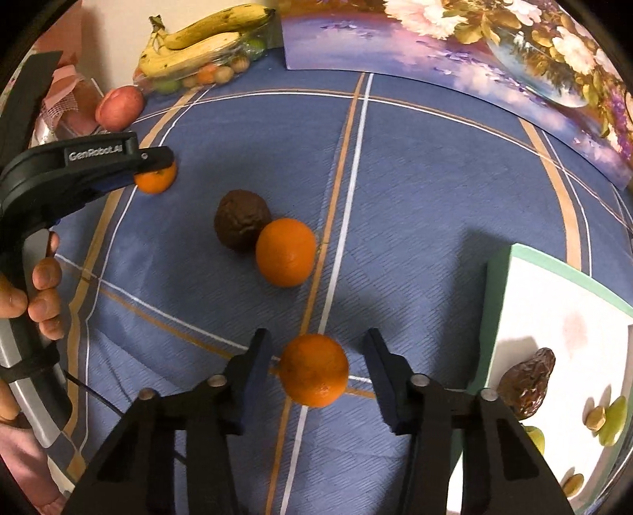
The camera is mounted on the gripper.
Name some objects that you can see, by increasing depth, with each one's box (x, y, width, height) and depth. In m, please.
- orange fruit: [279, 334, 70, 74]; 0.096 m
- orange fruit: [256, 218, 61, 69]; 0.115 m
- dark brown round fruit: [214, 190, 58, 62]; 0.128 m

